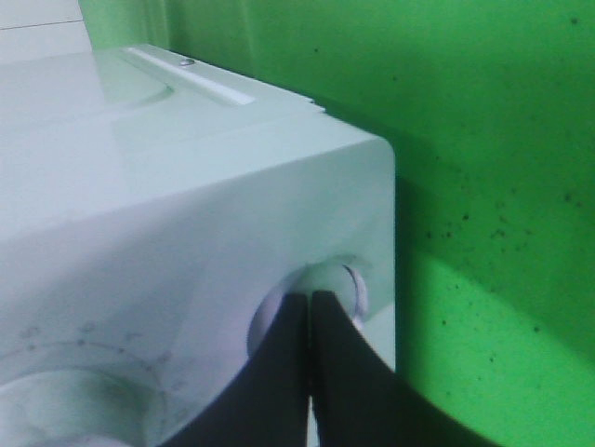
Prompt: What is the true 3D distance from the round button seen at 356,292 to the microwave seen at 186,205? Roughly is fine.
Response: Roughly 54 mm in a straight line.

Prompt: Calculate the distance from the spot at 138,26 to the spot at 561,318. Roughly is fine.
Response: Somewhere around 401 mm.

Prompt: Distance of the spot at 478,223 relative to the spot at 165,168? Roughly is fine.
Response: Straight line: 78 mm.

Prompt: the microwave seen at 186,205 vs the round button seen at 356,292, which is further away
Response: That's the round button.

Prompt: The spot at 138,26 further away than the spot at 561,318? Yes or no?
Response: yes

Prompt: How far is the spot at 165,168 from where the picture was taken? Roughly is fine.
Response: It's about 105 mm away.

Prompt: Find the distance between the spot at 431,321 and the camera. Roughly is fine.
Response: The camera is 147 mm from the spot at 431,321.

